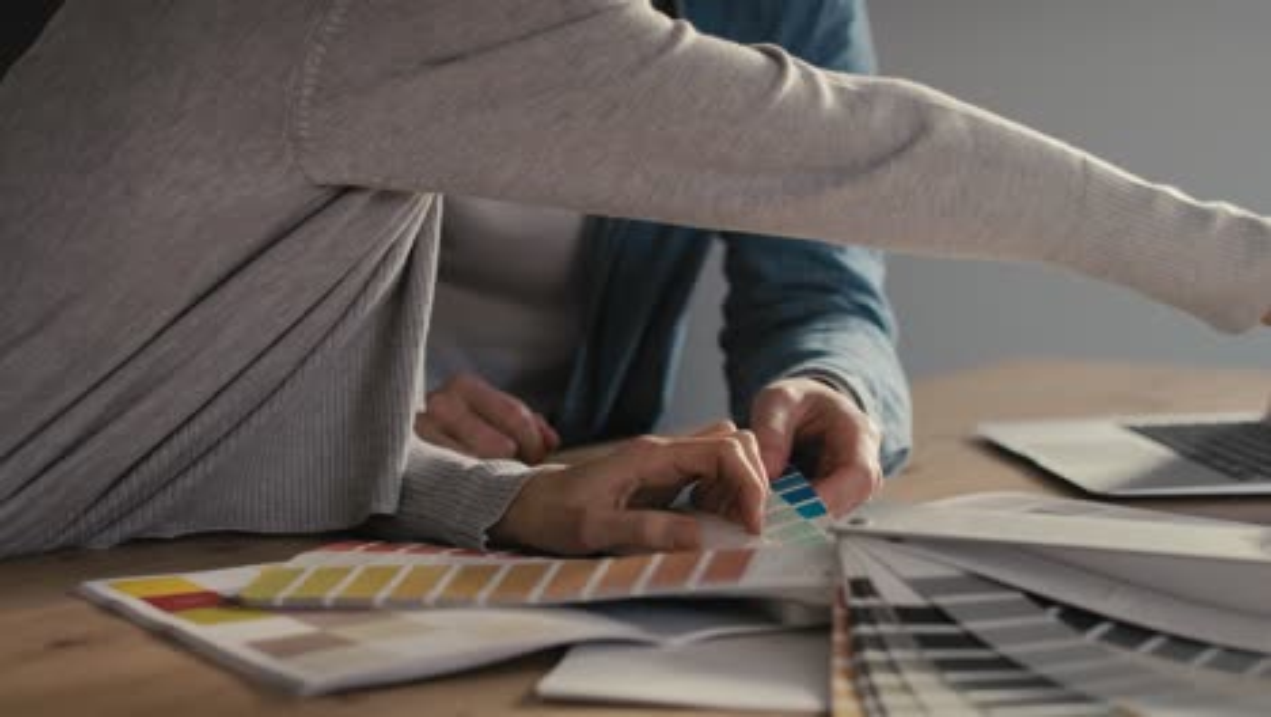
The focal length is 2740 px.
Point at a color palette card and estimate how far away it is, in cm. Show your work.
Pixel: (384, 634)
Endpoints: (80, 590), (775, 628)
Size in pixels = √((775 - 80)² + (628 - 590)²) = 696 px
True size ≈ 35.0 cm
Distance = focal length · true size / size in pixels = 2740 · 35.0 / 696 = 137.8 cm
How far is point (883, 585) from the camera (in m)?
1.364
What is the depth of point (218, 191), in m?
1.585
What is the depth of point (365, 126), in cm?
156.8
